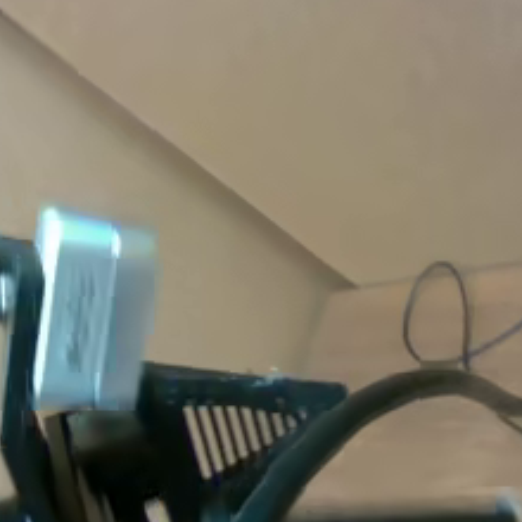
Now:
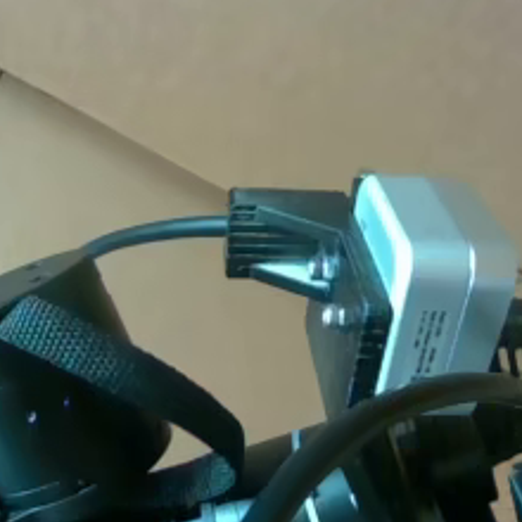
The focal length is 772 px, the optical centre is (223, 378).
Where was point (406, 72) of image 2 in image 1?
[371, 42]
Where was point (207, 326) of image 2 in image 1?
hidden
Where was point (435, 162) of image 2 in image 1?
[383, 141]
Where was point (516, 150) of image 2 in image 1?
[464, 140]
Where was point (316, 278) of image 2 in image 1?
moved
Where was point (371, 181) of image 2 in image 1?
moved
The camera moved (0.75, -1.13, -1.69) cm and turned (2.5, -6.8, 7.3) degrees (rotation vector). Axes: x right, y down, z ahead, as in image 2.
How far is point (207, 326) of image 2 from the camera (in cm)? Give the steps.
Same point in image 1: hidden, so can't triangulate
Depth ≈ 106.1 cm
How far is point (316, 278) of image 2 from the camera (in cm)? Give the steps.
Same point in image 1: it moved, so can't triangulate
Depth ≈ 19.8 cm
